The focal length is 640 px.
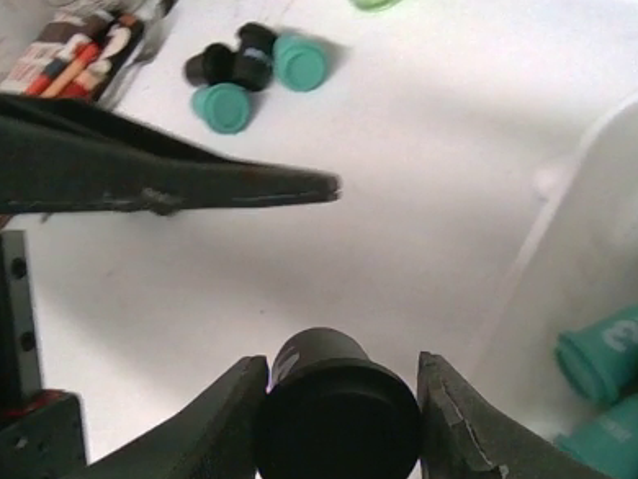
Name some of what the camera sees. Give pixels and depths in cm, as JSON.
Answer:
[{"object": "basket", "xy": [599, 196], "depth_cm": 28.4}, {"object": "black capsule", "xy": [337, 434], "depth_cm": 12.0}]

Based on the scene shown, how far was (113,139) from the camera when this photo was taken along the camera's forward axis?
147mm

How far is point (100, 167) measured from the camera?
122mm

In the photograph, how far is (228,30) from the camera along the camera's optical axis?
56.7cm

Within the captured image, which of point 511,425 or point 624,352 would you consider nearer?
point 511,425

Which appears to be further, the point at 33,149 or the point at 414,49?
the point at 414,49

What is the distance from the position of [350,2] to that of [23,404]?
0.423 metres

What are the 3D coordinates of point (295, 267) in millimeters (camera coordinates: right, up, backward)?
(-15, -18, -400)

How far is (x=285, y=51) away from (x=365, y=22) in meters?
0.068

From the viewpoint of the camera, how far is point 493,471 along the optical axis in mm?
78

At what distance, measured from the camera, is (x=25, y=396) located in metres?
0.151

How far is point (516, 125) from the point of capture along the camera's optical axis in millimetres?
370

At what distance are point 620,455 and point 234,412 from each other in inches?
7.42

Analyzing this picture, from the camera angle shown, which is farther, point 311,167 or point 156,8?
point 156,8

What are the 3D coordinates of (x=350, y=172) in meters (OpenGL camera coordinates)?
(0.021, 0.042, -0.415)

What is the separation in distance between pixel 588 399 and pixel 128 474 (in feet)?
0.785

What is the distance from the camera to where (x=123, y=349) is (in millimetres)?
440

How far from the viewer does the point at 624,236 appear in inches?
11.86
